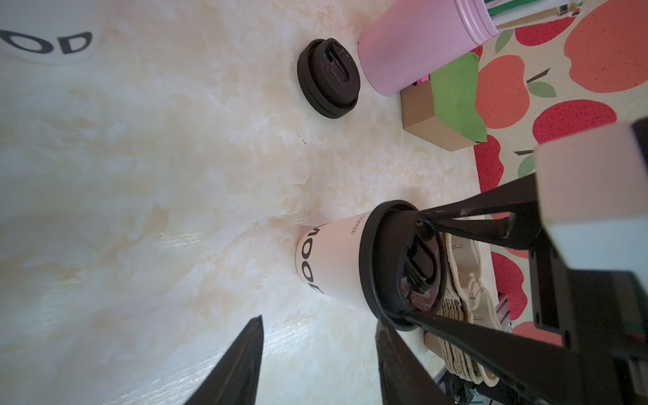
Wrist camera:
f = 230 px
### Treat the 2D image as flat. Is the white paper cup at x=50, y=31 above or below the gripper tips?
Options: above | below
above

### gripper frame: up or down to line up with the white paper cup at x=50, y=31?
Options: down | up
up

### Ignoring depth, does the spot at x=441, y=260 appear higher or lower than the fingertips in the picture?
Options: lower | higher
higher

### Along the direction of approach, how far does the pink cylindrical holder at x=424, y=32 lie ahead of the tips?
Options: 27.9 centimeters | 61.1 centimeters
27.9 centimeters

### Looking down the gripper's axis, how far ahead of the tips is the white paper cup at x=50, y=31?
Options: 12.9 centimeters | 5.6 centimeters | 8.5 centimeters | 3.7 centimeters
8.5 centimeters

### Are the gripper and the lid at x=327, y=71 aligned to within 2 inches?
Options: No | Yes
No

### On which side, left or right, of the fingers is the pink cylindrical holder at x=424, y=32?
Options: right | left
right

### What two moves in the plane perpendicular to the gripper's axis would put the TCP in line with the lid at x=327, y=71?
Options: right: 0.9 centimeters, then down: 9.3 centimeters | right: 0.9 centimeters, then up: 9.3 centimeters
right: 0.9 centimeters, then up: 9.3 centimeters

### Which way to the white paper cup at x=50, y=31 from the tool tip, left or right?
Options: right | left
left

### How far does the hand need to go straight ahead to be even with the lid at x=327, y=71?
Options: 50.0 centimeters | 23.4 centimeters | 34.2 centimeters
23.4 centimeters

